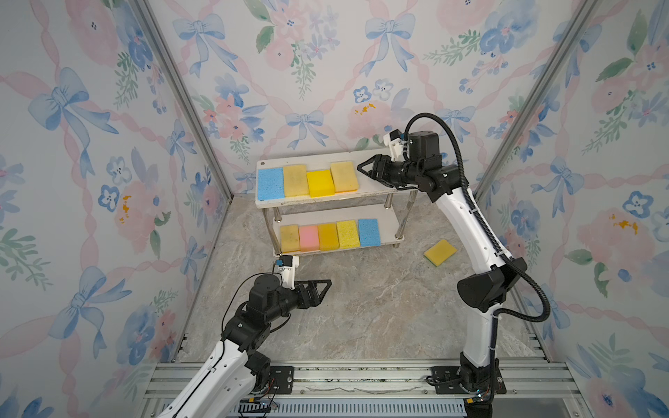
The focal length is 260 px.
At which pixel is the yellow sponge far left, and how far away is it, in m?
(328, 239), 0.970 m
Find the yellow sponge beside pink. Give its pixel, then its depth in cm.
(348, 237), 98.6 cm
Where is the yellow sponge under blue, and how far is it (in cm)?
(295, 177), 76.8 cm
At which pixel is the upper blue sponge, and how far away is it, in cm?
(368, 228), 101.5 cm
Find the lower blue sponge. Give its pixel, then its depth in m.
(270, 180), 0.766 m
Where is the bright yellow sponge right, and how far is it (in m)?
(321, 182), 0.748 m
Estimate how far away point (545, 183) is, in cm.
86.2
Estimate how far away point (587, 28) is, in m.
0.725
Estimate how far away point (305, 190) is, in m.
0.735
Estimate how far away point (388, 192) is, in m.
0.773
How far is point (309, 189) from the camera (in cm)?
73.3
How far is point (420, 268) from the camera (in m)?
0.996
